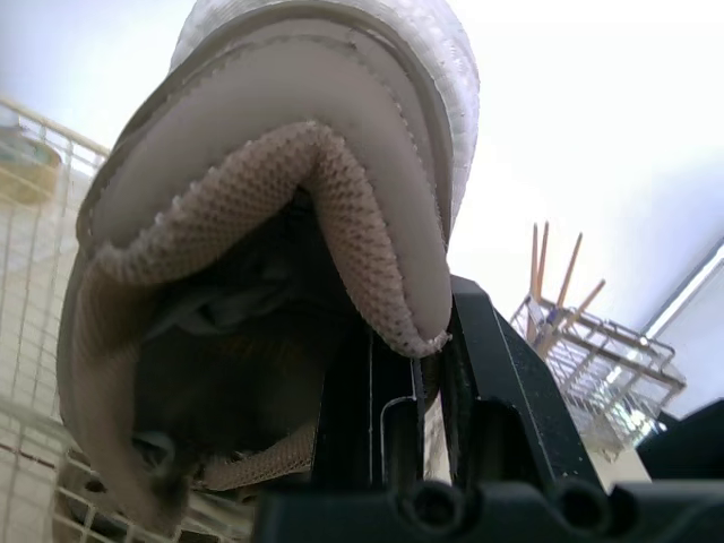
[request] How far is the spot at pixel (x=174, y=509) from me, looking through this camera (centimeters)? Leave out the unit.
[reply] 8.4
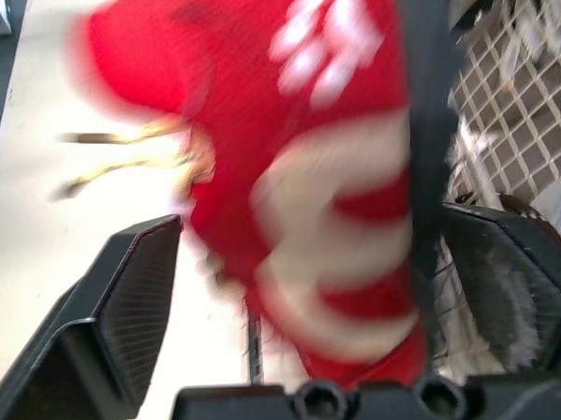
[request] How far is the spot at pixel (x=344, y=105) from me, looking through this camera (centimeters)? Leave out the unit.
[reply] 7.7
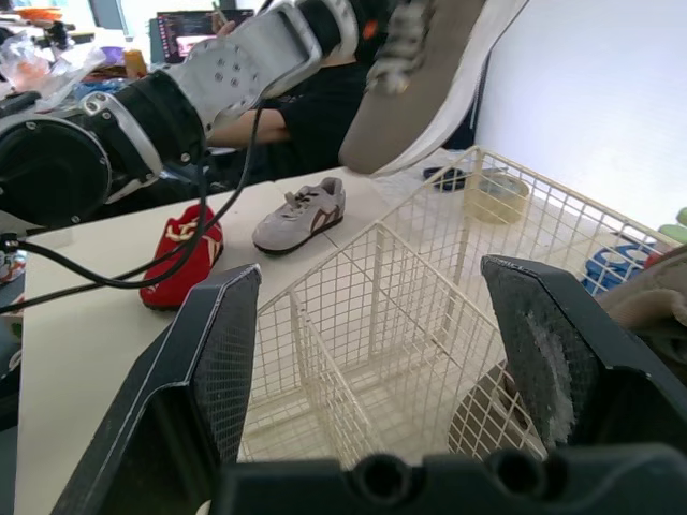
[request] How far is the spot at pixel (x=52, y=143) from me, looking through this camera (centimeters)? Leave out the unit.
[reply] 23.3
